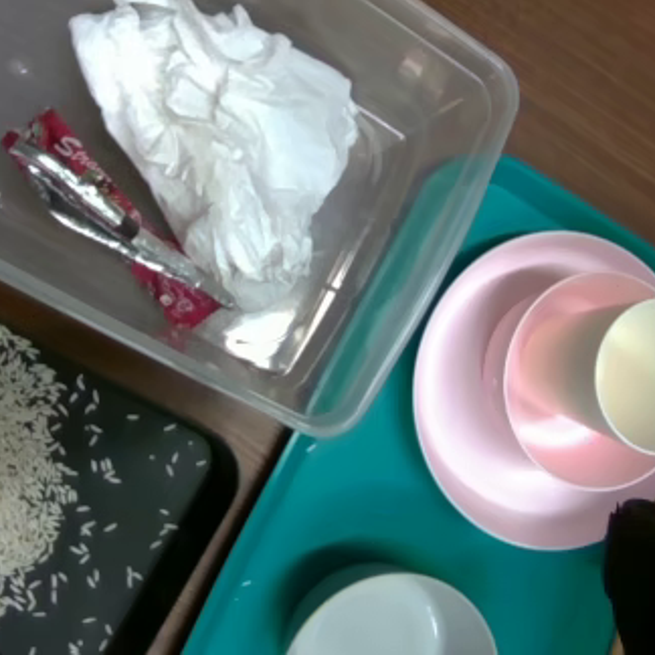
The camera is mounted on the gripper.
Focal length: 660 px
What is the projected distance from the fingertips to the red wrapper along the approach direction? Report lengths in cm. Return JSON.
Answer: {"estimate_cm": 23.5}
Measure how far the cup at x=627, y=368 is from the gripper's fingertips. Report lengths in cm. Return JSON.
Answer: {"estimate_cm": 28.4}
What advance is still needed to bring the fingertips level with the pale-pink plate at x=542, y=514? Report lengths in cm. Return JSON.
Answer: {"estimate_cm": 22.6}
Side of the red wrapper with respect to the end effector: left or right? Return JSON.
Answer: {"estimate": "left"}
Say whether the arm needs to shift left or right to align with the pale-pink plate at x=542, y=514. Return JSON.
Answer: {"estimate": "right"}
